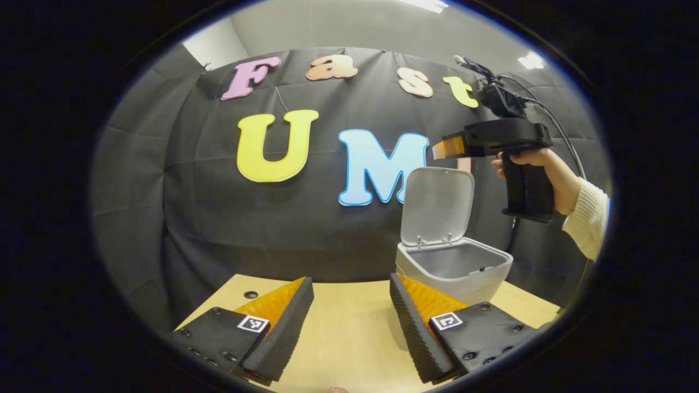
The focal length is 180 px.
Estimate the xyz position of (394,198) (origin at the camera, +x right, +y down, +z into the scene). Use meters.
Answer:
(0.186, -0.003, 0.690)

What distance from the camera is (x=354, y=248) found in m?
0.679

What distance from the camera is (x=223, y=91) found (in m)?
0.612

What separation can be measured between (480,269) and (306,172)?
652 millimetres

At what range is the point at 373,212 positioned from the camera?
68.2 cm

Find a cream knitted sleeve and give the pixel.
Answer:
(587, 218)

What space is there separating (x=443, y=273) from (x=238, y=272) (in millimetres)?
843

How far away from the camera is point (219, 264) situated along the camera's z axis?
24.57 inches

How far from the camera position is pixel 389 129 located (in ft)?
2.361

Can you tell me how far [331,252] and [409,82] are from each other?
1.072 meters

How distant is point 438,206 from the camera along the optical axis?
0.427 metres

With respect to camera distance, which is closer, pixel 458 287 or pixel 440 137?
pixel 458 287

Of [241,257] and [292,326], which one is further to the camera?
[241,257]

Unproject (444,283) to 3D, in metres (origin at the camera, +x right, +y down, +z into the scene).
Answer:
(0.157, 0.155, 0.221)

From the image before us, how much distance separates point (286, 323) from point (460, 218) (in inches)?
20.52

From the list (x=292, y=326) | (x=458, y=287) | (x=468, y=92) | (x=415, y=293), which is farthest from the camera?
(x=468, y=92)

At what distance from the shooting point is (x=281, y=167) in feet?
2.129

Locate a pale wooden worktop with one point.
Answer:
[338,327]

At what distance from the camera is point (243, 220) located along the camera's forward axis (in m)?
0.633
